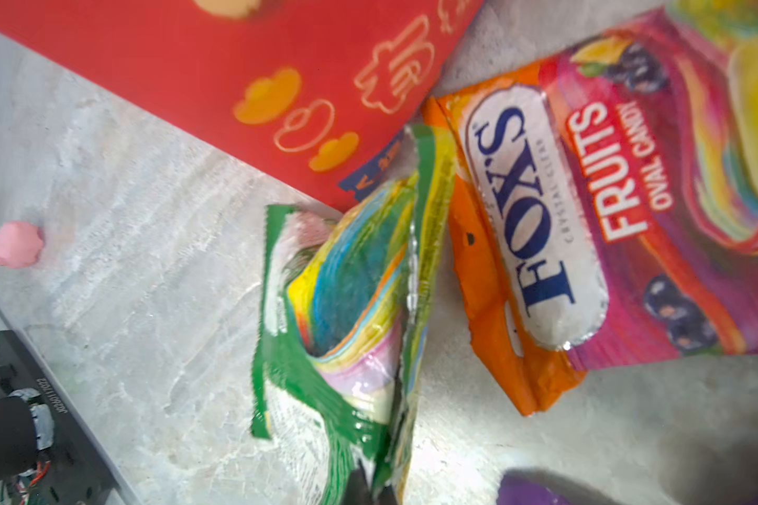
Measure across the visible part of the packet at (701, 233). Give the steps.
Real size: about 11.1 cm
Edges: (654, 10), (727, 354)
Size in pixels = sqrt((727 - 654)^2 + (354 - 10)^2) = 352 px
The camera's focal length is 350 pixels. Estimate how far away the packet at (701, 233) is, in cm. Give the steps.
Depth = focal length * real size / size in pixels = 350 * 11.1 / 352 = 11.0 cm
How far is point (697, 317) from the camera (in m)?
0.103
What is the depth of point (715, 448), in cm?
13.5
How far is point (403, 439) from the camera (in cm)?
9.0
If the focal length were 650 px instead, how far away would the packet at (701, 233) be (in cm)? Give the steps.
Depth = focal length * real size / size in pixels = 650 * 11.1 / 352 = 20.5 cm
